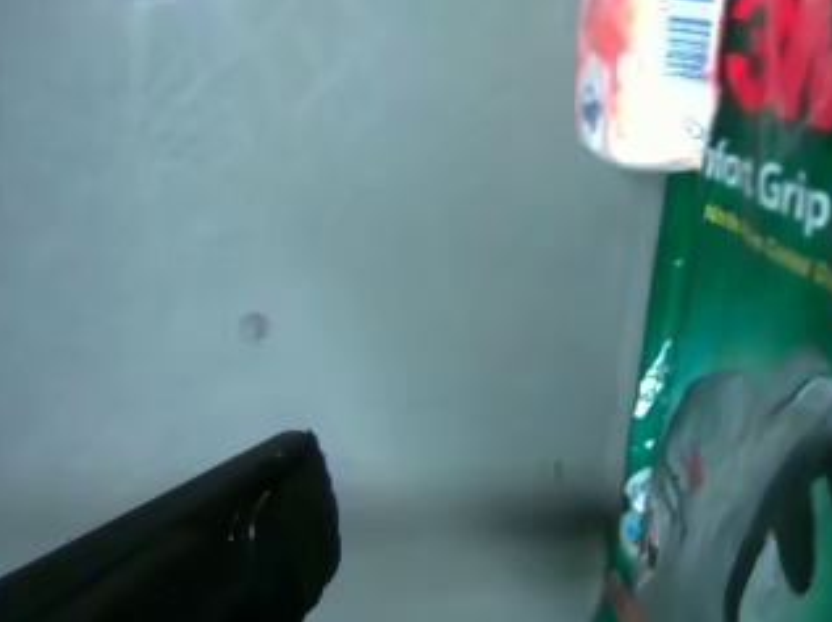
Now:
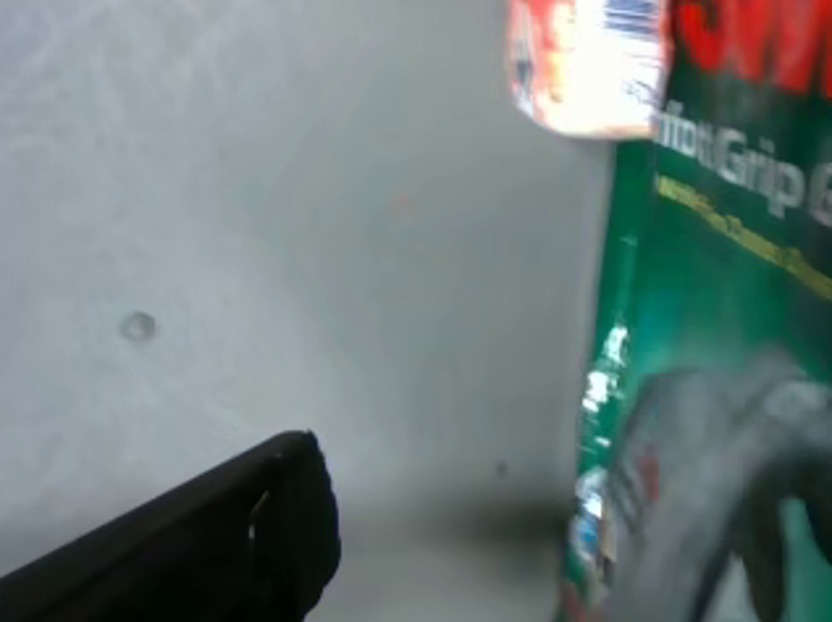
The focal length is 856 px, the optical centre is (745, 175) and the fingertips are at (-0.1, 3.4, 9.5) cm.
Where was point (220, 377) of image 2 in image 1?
[317, 373]
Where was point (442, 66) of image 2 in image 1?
[518, 107]
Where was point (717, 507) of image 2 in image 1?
[754, 490]
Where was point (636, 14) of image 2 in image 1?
[692, 64]
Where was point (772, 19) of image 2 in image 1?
[807, 70]
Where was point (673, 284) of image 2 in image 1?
[717, 298]
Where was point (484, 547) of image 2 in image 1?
[536, 542]
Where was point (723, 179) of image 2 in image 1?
[761, 205]
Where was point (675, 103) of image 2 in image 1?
[722, 140]
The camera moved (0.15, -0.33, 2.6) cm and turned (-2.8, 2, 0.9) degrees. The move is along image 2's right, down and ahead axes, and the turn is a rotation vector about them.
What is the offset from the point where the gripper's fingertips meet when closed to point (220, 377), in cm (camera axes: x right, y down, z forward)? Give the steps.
Same point in image 1: (317, 373)
Lens distortion: small
With the camera's turn undone = (317, 373) rotated by (2.8, -2, -0.9) degrees = (287, 340)
Parallax in x = 287 − 220 = 67 px
Pixels from centre = 287 − 745 = -458 px
Depth = (focal length × move right − pixels from centre × move ahead) / parallax = (856 × 0.15 − (-458) × 2.6) / 67 = (128.4 − (-1190.8)) / 67 = 1319.2 / 67 = 19.7 cm
Right of the camera = (x − centre x) × depth / focal length = (220 − 745) × 19.7 / 856 = -12.1 cm
Down from the camera = (y − centre y) × depth / focal length = (377 − 175) × 19.7 / 856 = 4.6 cm
From the fingertips = (right, down, depth) − fingertips = (-12.1, 4.6, 19.7) − (-0.1, 3.4, 9.5) = (-12.0, 1.2, 10.2) cm
Between the fingers? no
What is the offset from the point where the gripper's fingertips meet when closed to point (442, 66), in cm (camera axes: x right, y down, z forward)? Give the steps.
Same point in image 1: (518, 107)
Lens distortion: small
With the camera's turn undone = (518, 107) rotated by (2.8, -2, -0.9) degrees = (483, 68)
Parallax in x = 483 − 442 = 41 px
Pixels from centre = 483 − 745 = -262 px
Depth = (focal length × move right − pixels from centre × move ahead) / parallax = (856 × 0.15 − (-262) × 2.6) / 41 = (128.4 − (-681.2)) / 41 = 809.6 / 41 = 19.7 cm
Right of the camera = (x − centre x) × depth / focal length = (442 − 745) × 19.7 / 856 = -7.0 cm
Down from the camera = (y − centre y) × depth / focal length = (66 − 175) × 19.7 / 856 = -2.5 cm
From the fingertips = (right, down, depth) − fingertips = (-7.0, -2.5, 19.7) − (-0.1, 3.4, 9.5) = (-6.9, -5.9, 10.2) cm
Between the fingers? no
